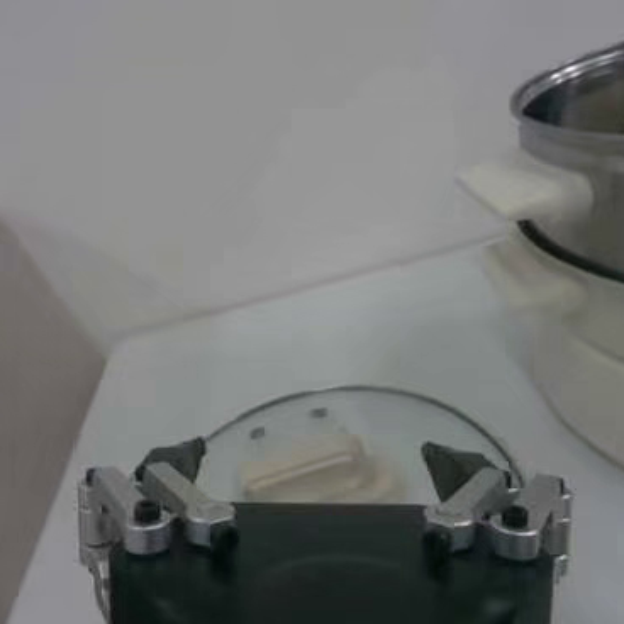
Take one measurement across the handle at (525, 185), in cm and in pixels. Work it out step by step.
Physical size: about 7.3 cm
Opposite edges: (460, 185), (590, 185)
Size in pixels = 590 - 460 = 130 px
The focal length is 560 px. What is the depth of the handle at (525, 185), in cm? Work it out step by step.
Depth = focal length * physical size / size in pixels = 560 * 7.3 / 130 = 31.4 cm
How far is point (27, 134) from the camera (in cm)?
58.3
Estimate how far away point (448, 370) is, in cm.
48.5
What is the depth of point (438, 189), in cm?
63.6
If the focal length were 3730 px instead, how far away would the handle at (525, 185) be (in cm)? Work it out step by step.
Depth = focal length * physical size / size in pixels = 3730 * 7.3 / 130 = 209.5 cm
